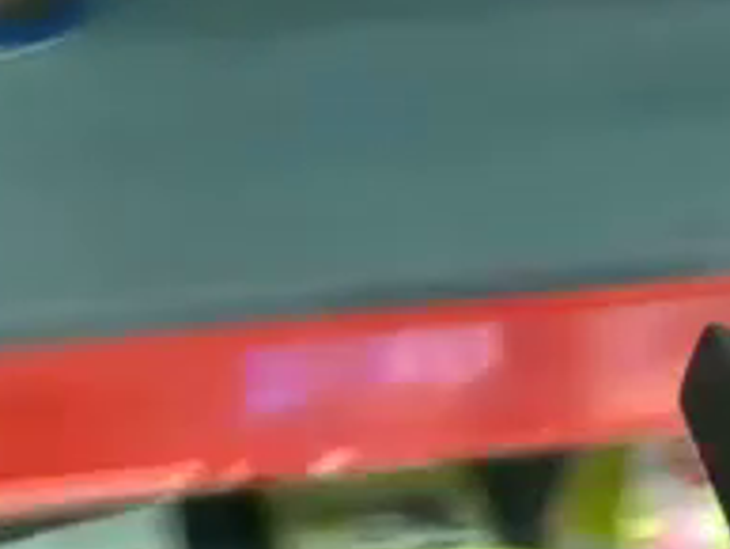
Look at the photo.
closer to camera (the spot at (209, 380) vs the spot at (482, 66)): The spot at (209, 380)
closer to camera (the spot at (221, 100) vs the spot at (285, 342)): The spot at (285, 342)
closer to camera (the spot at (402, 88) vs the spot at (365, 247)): The spot at (365, 247)
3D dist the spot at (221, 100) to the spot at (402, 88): 2 in
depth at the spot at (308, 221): 13 in
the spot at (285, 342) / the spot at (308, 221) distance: 2 in
